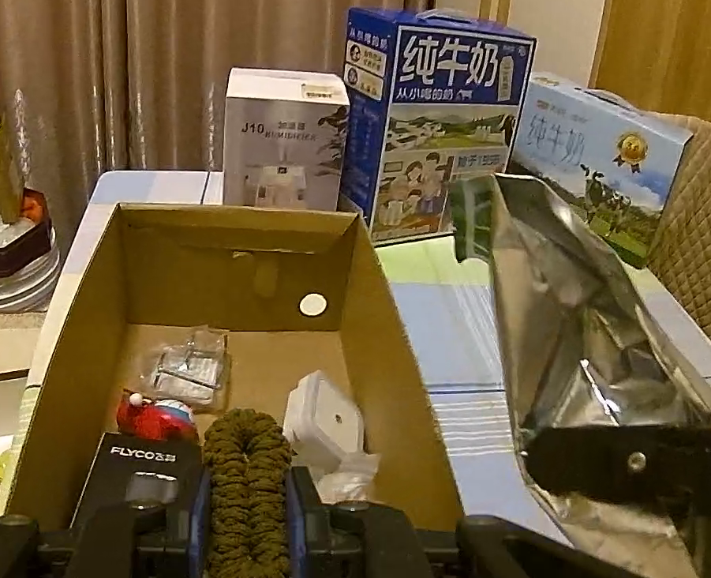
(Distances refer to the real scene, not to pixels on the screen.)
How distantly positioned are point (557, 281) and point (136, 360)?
1.367 feet

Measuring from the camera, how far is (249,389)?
492 mm

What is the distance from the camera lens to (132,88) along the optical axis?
1484 millimetres

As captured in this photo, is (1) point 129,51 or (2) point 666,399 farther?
(1) point 129,51

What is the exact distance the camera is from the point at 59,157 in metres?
1.603

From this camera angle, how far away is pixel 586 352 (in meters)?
0.165

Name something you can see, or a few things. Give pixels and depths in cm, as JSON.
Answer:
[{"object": "cardboard box", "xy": [234, 247], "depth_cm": 50.3}, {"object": "milk cartons", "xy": [439, 127], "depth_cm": 67.9}]

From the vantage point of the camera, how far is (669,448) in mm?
126

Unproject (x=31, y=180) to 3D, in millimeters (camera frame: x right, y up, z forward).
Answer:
(-973, 352, 1588)

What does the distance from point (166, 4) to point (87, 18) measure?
0.222 meters

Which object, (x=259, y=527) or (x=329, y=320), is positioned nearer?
(x=259, y=527)

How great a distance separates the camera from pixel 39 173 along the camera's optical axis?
1.594m

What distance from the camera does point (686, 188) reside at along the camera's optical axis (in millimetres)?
969

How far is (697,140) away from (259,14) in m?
1.171

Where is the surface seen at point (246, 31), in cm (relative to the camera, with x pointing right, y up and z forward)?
(-28.0, 72.8, 152.4)

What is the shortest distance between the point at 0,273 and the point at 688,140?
1.241m

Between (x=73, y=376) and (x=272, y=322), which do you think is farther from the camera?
(x=272, y=322)

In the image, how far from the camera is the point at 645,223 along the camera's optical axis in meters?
0.783
